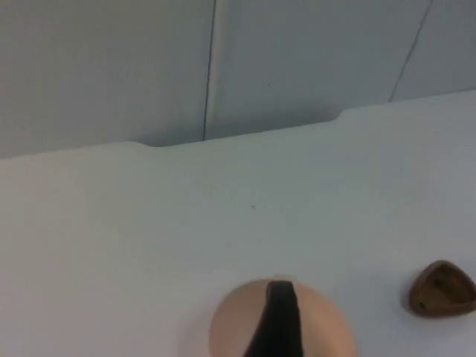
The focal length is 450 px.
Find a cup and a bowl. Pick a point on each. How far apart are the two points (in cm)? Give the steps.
Cup: pixel (442, 288), depth ≈ 59.8 cm
Bowl: pixel (326, 327), depth ≈ 49.3 cm
Difference in the image plane ≈ 17.2 cm
Depth difference = 59.8 - 49.3 = 10.5 cm
Straight-line distance = √(difference in the image plane² + depth difference²) = √(17.2² + 10.5²) = 20.2 cm
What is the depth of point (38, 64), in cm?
59.7
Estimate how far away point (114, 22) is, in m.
0.60
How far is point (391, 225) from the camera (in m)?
0.68
